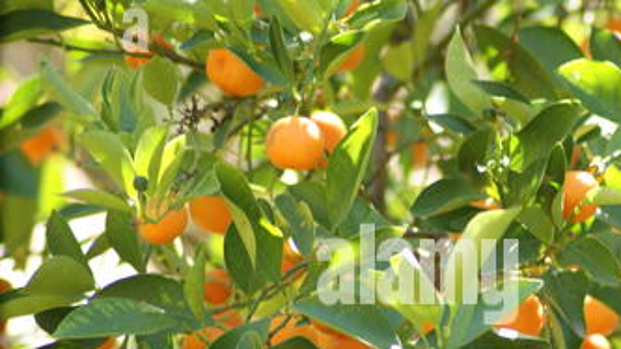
I need the length of the green leaf seen at <116, 320>. Report lengths in centimetres. Leave out the unit. 6.9
Length of the straight line joining the ripe orange seen at <347, 348> and the green leaf seen at <116, 320>? Report lengths in centimetres. Leave out the unit. 13.6
